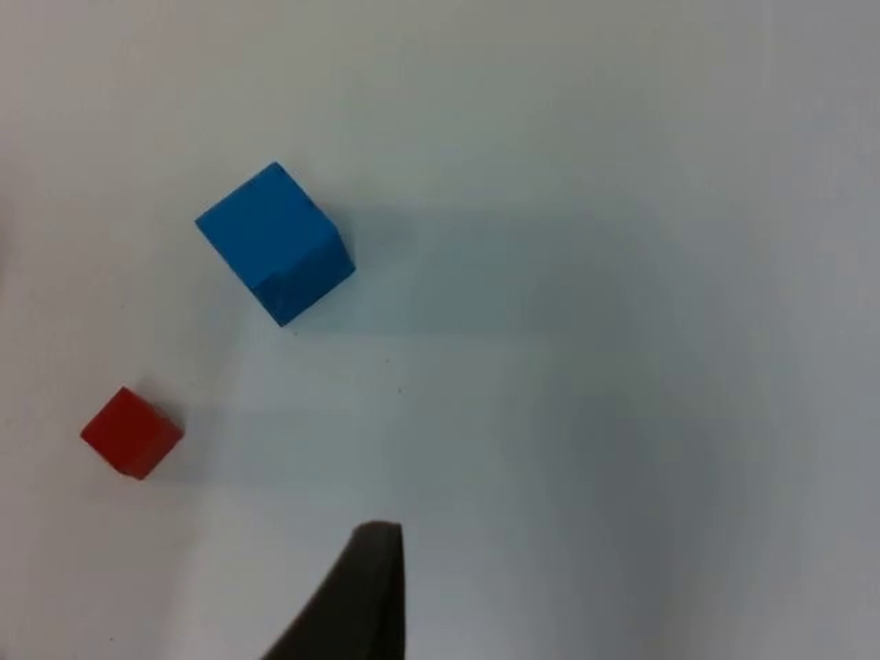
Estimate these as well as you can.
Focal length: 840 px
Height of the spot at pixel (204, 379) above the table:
0.0 in
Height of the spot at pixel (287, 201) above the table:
1.9 in
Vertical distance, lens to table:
15.5 in
